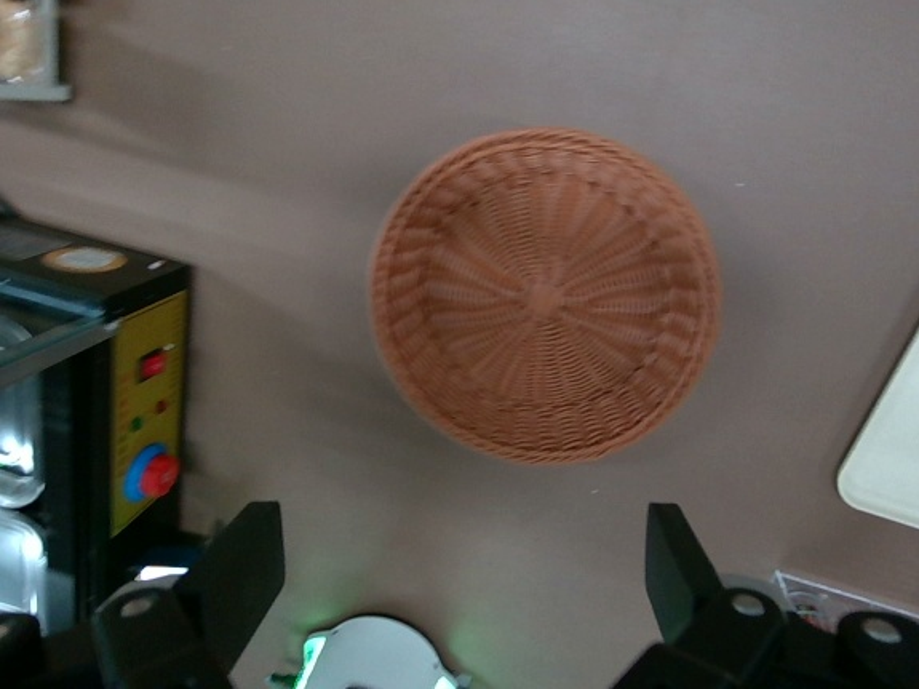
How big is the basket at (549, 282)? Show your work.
True size ≈ 28.9 cm
Edge pixels: (372, 308), (718, 283)
Size in pixels = sqrt((718 - 372)^2 + (308 - 283)^2) = 347 px
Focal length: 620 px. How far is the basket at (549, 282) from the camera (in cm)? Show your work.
Depth = focal length * true size / size in pixels = 620 * 28.9 / 347 = 51.6 cm
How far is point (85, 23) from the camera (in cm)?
54.5
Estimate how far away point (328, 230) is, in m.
0.578
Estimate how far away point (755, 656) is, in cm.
9.1
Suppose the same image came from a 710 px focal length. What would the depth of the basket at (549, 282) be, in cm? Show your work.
Depth = focal length * true size / size in pixels = 710 * 28.9 / 347 = 59.1 cm
